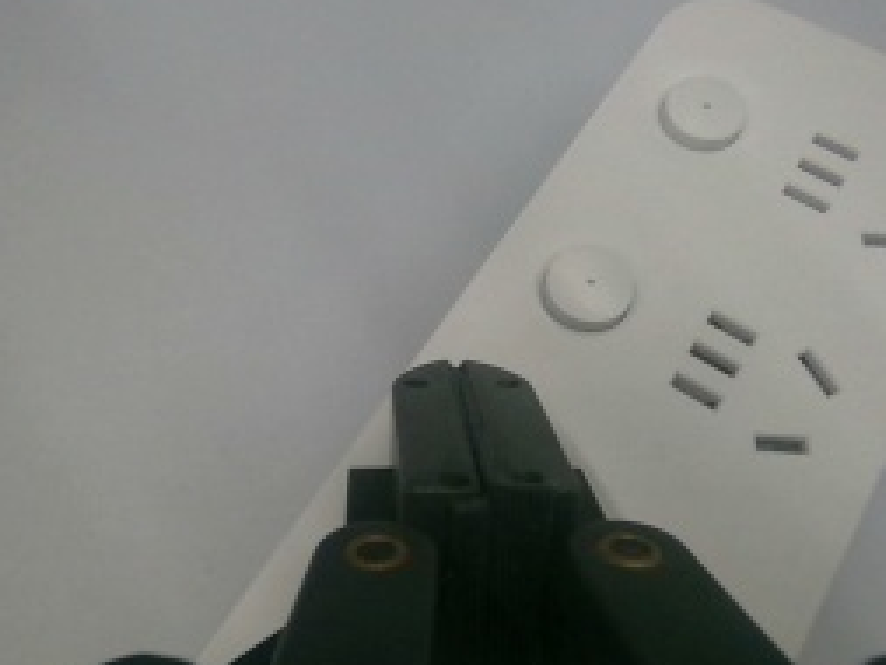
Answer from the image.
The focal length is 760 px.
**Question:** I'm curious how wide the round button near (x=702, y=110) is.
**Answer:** 1.4 cm

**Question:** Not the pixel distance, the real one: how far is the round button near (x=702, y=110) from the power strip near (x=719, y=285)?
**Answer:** 3.4 cm

